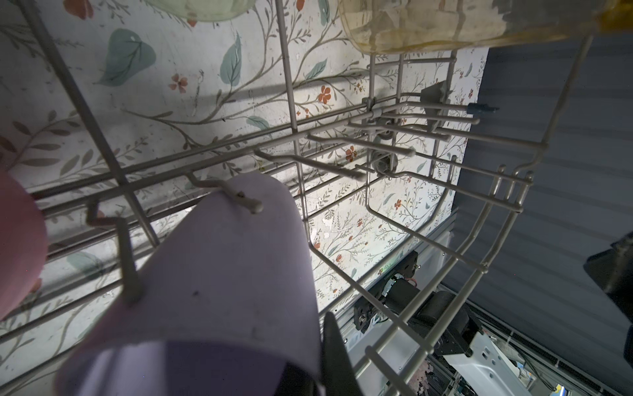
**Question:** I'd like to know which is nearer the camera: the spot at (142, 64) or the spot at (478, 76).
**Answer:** The spot at (142, 64) is in front.

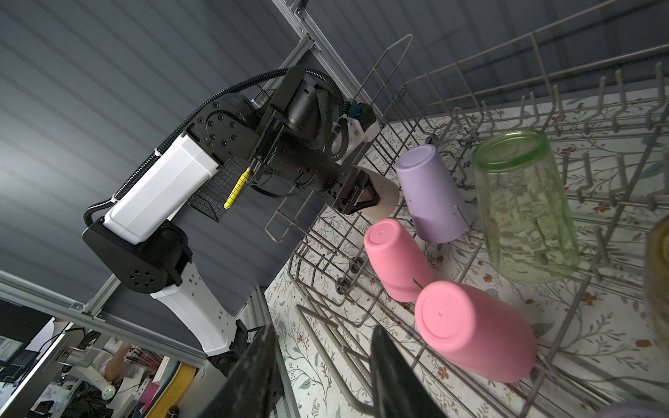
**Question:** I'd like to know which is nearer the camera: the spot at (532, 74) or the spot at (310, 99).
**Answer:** The spot at (310, 99) is in front.

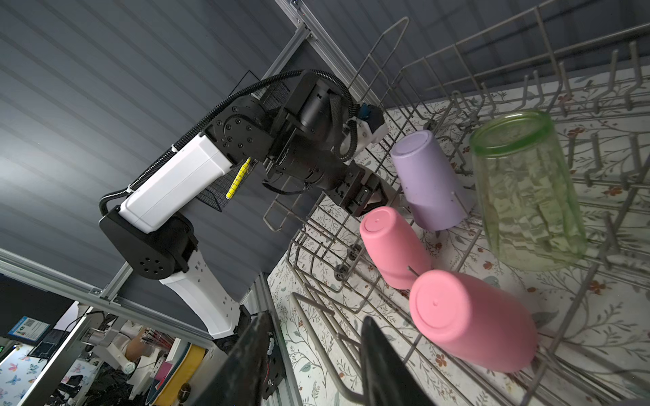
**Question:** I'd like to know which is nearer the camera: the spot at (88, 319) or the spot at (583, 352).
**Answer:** The spot at (583, 352) is in front.

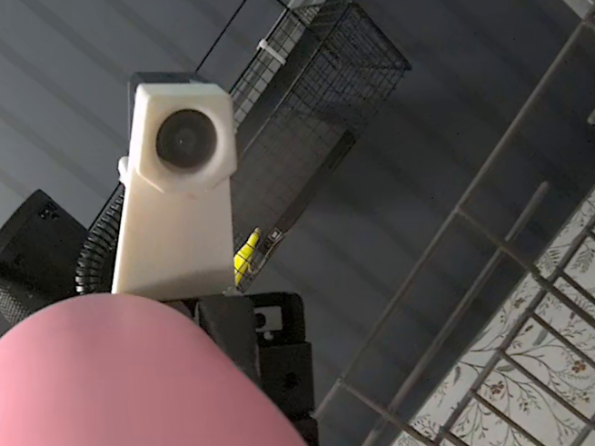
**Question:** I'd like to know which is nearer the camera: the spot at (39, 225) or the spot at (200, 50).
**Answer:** The spot at (39, 225) is in front.

